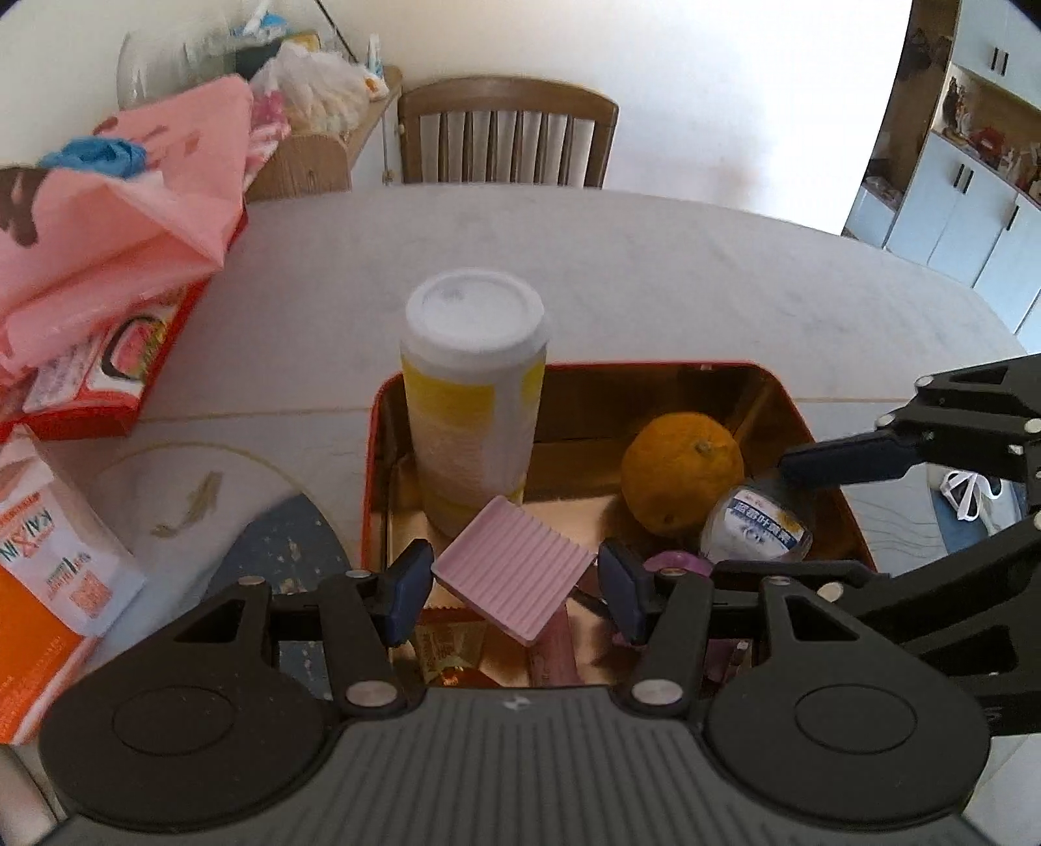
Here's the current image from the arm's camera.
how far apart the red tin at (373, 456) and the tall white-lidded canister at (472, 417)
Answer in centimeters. about 4.5 centimeters
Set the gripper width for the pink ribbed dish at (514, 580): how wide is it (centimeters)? about 4.2 centimeters
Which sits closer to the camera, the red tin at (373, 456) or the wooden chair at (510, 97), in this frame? the red tin
